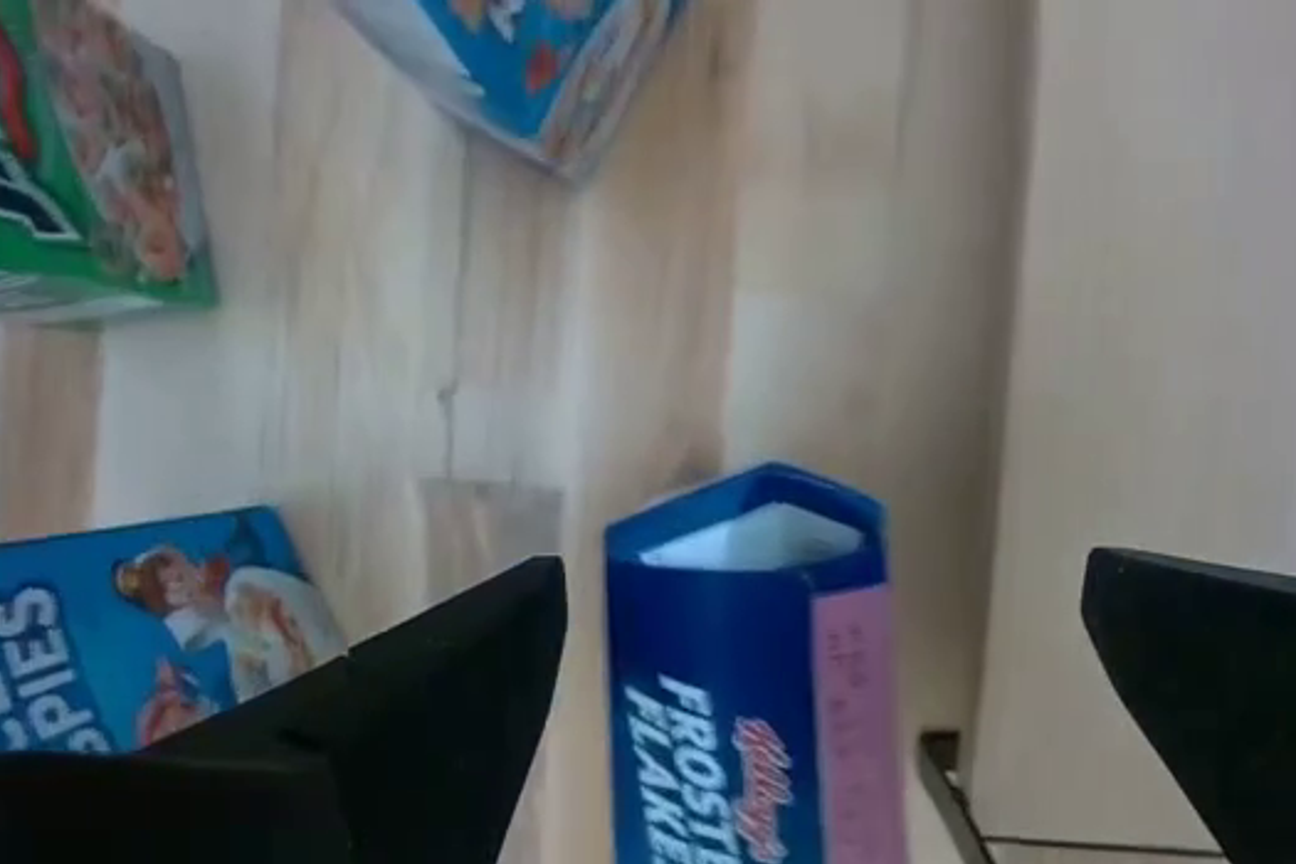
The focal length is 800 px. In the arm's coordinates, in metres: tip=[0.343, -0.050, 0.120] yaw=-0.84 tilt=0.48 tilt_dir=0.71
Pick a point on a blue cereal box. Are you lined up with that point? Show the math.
Blue cereal box: pixel (756, 768)
Where the gripper would land: (824, 590)
Error right in the image ≈ -0.009 m
Error up in the image ≈ -0.022 m
Image right, in the arm's axes = (cos(yaw), sin(yaw)) = (cos(-0.84), sin(-0.84)) = (0.667, -0.745)
Image up, in the arm's axes = (-sin(yaw), cos(yaw)) = (0.745, 0.667)
Move = error right * image right + error up * image up = -0.009 * (0.667, -0.745) + (-0.022) * (0.745, 0.667) = (-0.022, -0.008) m
New position = tip + move = (0.343, -0.050) + (-0.022, -0.008) = (0.321, -0.058) m
Distance to move = sqrt((-0.022)^2 + (-0.008)^2) = 0.023 m
Lined up (within 0.02 m)? 0.023 >= 0.02, so no
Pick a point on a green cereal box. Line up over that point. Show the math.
Green cereal box: pixel (82, 248)
Where the gripper would land: (824, 590)
Error right in the image ≈ -0.162 m
Error up in the image ≈ 0.074 m
Image right, in the arm's axes = (cos(yaw), sin(yaw)) = (cos(-0.84), sin(-0.84)) = (0.667, -0.745)
Image up, in the arm's axes = (-sin(yaw), cos(yaw)) = (0.745, 0.667)
Move = error right * image right + error up * image up = -0.162 * (0.667, -0.745) + 0.074 * (0.745, 0.667) = (-0.053, 0.170) m
New position = tip + move = (0.343, -0.050) + (-0.053, 0.170) = (0.290, 0.120) m
Distance to move = sqrt((-0.053)^2 + 0.170^2) = 0.178 m
Lined up before moving (within 0.02 m)? 0.178 >= 0.02, so no
